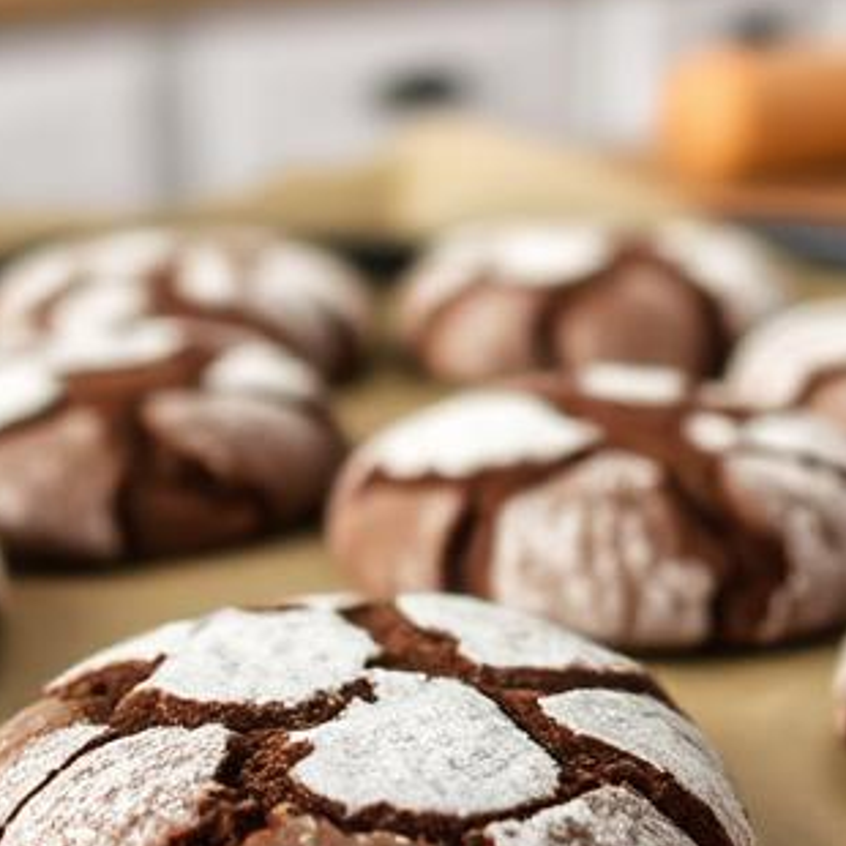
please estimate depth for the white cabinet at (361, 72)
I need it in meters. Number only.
2.11
